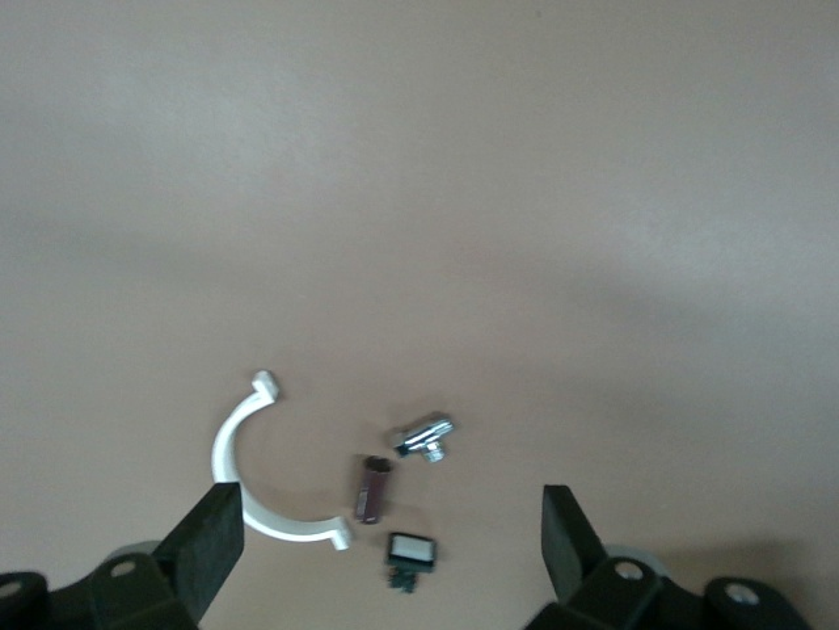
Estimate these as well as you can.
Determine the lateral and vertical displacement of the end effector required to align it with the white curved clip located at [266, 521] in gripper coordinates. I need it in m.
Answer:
left by 0.152, down by 0.175
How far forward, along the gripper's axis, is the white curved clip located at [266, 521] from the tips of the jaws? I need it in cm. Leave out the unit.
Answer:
34.3
